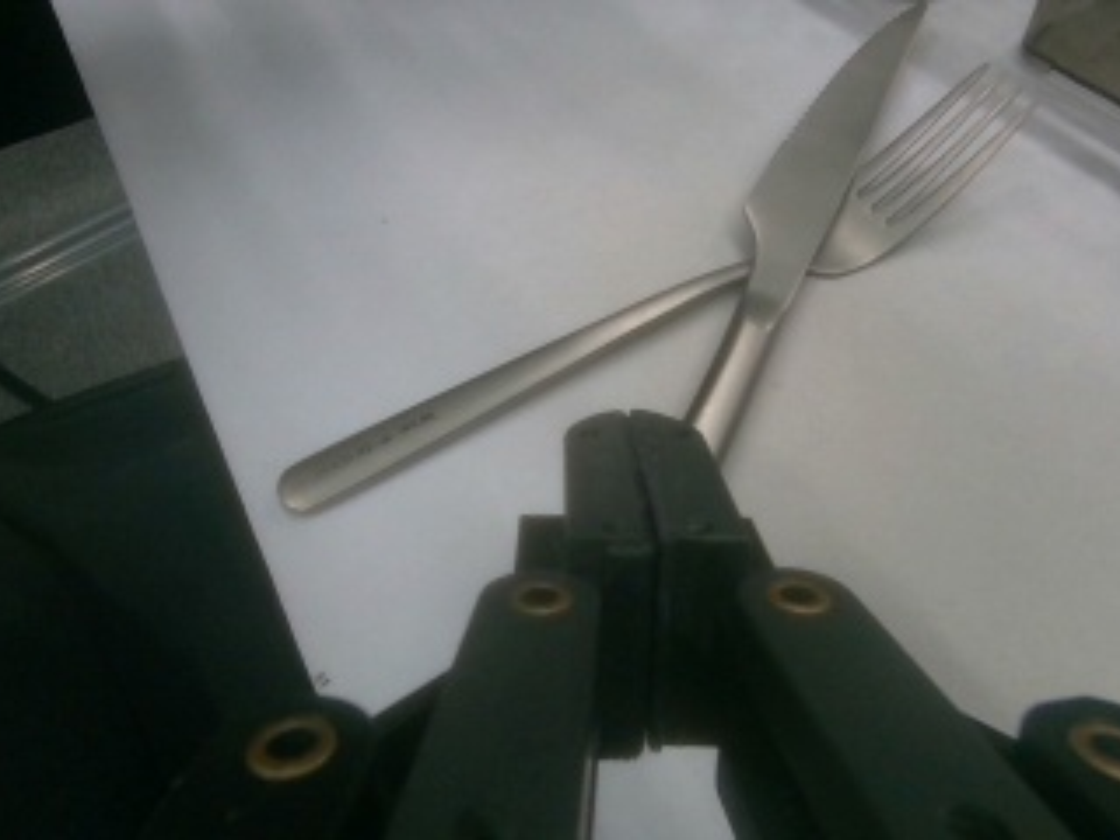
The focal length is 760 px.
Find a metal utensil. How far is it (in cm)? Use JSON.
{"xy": [799, 190], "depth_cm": 19.2}
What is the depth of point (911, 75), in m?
0.22
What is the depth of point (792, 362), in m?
0.17
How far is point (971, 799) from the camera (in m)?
0.05
